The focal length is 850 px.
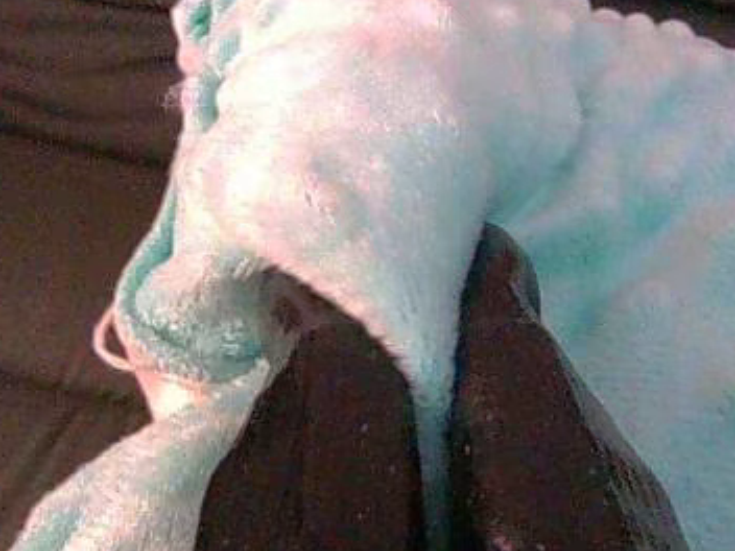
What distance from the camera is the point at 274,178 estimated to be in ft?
0.294

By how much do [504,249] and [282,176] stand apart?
2.6 centimetres

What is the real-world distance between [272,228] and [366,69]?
29 mm

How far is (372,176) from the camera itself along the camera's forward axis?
0.088 m

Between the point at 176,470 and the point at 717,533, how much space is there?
0.199 feet

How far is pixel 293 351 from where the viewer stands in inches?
3.08

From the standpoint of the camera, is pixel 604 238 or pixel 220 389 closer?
pixel 220 389

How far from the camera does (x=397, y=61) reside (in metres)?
0.107

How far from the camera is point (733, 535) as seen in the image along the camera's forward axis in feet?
0.321

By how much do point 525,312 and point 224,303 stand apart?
0.035m

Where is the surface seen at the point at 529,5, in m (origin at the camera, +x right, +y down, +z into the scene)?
(0.029, -0.048, 0.147)

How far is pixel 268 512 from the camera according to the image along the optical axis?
63 millimetres

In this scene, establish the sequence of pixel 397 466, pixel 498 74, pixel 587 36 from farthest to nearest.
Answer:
1. pixel 587 36
2. pixel 498 74
3. pixel 397 466

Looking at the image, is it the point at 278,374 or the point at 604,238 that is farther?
the point at 604,238

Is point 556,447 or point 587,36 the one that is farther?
point 587,36

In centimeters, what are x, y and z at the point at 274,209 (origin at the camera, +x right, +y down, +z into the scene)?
(-1.0, -0.7, 8.7)

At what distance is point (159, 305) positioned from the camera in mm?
103

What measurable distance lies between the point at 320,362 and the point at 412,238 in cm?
1.8

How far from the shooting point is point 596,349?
0.117 m

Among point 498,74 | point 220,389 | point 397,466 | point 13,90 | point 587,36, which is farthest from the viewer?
point 13,90

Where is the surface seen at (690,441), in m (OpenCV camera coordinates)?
(0.040, 0.020, 0.106)

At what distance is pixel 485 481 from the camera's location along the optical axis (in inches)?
2.54

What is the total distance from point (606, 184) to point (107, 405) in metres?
0.474
